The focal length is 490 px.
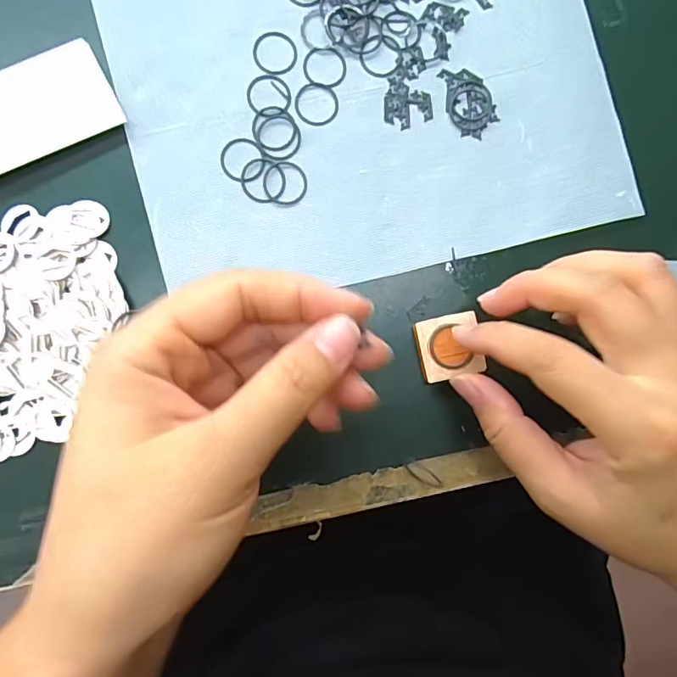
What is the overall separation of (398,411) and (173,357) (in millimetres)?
117

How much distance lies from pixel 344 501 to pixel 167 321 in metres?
0.125

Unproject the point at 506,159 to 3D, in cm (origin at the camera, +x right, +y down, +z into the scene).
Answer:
(8.3, -8.8, 24.0)

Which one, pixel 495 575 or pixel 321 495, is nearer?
pixel 321 495

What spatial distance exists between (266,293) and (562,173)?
6.74 inches

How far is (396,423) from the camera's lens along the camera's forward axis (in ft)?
0.759

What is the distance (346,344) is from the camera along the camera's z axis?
159mm

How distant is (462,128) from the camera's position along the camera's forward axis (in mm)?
240

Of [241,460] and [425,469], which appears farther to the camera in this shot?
[425,469]

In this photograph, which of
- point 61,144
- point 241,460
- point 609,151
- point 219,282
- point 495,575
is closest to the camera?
point 241,460

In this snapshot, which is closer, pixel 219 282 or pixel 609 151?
pixel 219 282

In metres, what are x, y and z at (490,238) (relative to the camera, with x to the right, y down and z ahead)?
(0.074, -0.048, 0.237)

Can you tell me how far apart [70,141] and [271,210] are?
0.308 ft

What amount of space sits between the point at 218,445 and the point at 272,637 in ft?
0.712

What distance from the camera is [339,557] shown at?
32.2cm

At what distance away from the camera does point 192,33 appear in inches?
9.00

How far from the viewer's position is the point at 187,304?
0.151 meters

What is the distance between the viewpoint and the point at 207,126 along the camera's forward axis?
22.8cm

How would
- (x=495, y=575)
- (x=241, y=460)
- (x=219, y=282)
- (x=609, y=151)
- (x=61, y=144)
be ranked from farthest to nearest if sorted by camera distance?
(x=495, y=575)
(x=609, y=151)
(x=61, y=144)
(x=219, y=282)
(x=241, y=460)

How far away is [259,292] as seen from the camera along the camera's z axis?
15.8 cm

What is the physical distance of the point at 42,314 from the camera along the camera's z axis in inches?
8.34

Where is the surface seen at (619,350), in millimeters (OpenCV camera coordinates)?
(101, 4, 175)

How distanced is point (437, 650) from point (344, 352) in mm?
249
